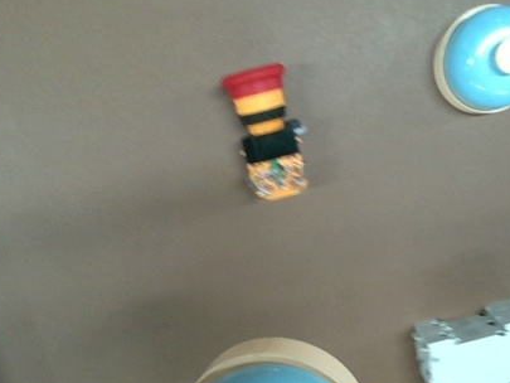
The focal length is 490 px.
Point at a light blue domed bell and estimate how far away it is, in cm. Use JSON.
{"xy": [493, 52], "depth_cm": 27.3}
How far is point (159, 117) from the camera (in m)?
0.31
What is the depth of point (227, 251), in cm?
33.2
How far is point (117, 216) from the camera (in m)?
0.32
